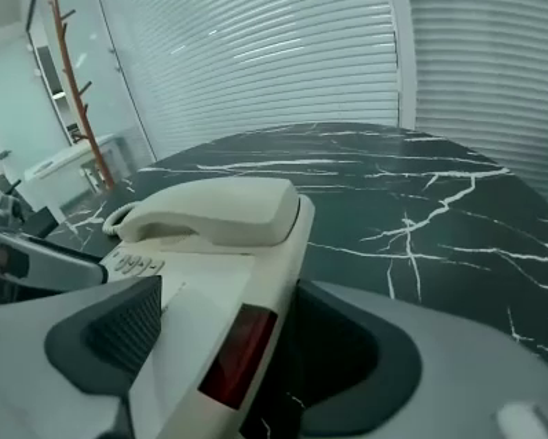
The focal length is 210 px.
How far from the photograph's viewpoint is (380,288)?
0.17m

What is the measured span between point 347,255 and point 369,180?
135 mm

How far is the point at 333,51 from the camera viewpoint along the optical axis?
1.317 feet

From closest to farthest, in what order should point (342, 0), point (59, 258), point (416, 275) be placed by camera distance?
point (59, 258)
point (416, 275)
point (342, 0)

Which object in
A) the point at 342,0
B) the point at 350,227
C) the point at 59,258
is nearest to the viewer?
the point at 59,258

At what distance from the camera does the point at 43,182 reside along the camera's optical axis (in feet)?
2.33

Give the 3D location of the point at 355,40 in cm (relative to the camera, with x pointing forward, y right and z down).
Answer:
(36.6, 20.8, -39.3)

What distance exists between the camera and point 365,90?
1.385ft

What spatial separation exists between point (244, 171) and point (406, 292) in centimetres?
31.1

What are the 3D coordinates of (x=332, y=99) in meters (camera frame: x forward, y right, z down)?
(0.471, 0.158, -0.294)

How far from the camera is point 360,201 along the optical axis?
0.26 meters

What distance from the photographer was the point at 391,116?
0.43m

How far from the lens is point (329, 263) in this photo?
201 millimetres

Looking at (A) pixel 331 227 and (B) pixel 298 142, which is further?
(B) pixel 298 142

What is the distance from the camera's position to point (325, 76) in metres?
0.44

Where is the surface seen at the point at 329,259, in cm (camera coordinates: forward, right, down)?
(20.5, 5.4, 3.9)

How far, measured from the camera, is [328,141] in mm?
404

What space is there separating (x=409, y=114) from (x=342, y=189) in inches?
11.15

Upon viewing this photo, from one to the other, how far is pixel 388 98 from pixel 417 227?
0.36 meters

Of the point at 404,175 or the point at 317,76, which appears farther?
the point at 317,76

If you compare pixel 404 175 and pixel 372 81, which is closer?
pixel 404 175

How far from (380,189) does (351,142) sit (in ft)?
0.52

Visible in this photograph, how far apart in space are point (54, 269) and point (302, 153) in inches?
15.43
